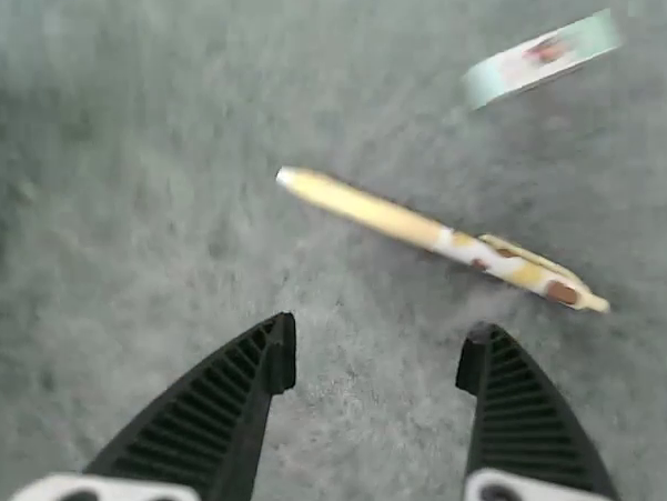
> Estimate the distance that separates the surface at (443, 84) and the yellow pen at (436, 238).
Best guess: 2.6 inches.
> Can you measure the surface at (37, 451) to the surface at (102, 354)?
I'd say 1.7 inches.
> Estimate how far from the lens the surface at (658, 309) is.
Approximately 8.6 inches.
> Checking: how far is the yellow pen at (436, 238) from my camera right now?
8.0 inches, roughly.
